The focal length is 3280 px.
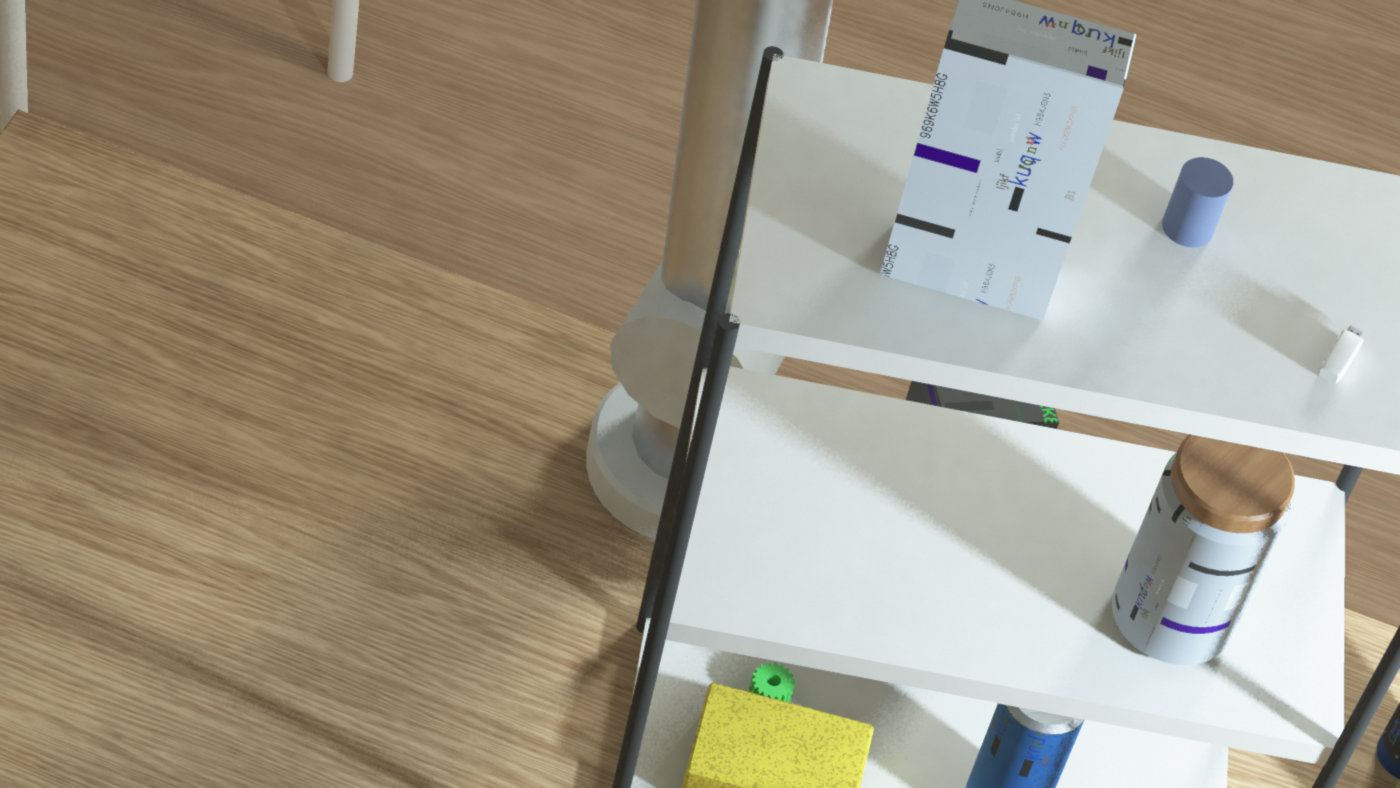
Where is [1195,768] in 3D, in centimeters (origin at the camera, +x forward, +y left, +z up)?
(214.5, -32.4, -24.5)

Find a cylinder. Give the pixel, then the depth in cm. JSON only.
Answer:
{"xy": [1197, 202], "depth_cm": 168.4}

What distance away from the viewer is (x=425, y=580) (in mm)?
2173

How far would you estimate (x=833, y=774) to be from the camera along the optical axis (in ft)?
6.751

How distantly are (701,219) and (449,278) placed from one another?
0.370 metres

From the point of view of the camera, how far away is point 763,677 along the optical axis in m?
2.116

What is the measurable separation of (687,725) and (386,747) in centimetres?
19.3

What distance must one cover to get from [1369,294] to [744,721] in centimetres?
55.1

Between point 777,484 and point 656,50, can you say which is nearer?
point 777,484

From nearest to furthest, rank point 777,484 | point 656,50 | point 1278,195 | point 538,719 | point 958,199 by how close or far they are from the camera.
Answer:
point 958,199 < point 1278,195 < point 777,484 < point 538,719 < point 656,50

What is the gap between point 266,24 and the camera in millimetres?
3644

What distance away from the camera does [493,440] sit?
2.254 m

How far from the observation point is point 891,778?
6.911 feet

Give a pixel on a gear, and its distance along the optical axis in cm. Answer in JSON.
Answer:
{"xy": [773, 682], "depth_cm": 212.6}

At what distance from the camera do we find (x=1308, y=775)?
2.176m

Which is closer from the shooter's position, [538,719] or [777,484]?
[777,484]

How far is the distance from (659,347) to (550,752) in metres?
0.269

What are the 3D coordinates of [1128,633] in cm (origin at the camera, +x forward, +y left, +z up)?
(186.3, -24.3, -13.6)

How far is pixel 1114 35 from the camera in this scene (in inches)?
61.07
